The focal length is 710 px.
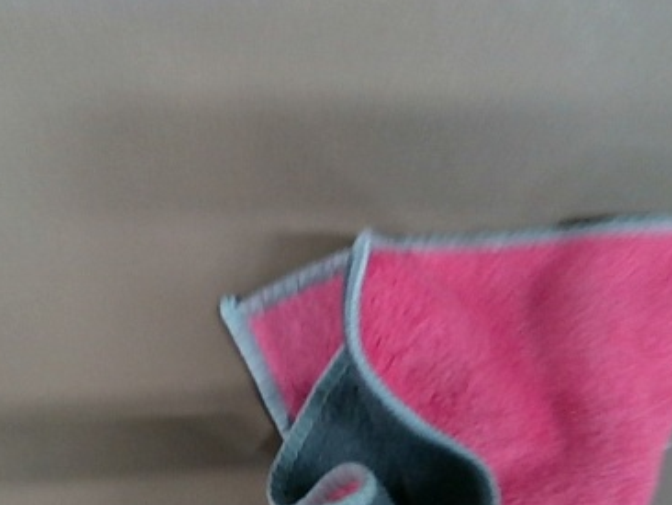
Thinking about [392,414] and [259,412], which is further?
[259,412]

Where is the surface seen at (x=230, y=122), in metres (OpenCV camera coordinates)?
(-0.031, -0.037, 0.205)

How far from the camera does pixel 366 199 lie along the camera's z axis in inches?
8.71

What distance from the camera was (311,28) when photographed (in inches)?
8.04

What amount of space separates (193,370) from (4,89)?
3.90 inches

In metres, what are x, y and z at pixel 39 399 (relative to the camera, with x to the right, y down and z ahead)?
(-0.093, 0.046, 0.211)

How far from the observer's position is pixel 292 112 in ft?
0.69

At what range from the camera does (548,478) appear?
0.750ft

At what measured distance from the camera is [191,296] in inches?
8.47

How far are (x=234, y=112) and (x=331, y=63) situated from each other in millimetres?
31

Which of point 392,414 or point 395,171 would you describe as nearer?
point 392,414

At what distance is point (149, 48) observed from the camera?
19.5 centimetres

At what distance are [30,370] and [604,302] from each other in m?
0.18

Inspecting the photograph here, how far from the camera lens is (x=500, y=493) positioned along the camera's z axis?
0.23m

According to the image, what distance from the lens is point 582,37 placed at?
0.23 meters

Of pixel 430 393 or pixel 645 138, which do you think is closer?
pixel 430 393

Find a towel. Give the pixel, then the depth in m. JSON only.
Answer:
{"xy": [529, 452], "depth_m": 0.229}

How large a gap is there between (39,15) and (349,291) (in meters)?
0.11
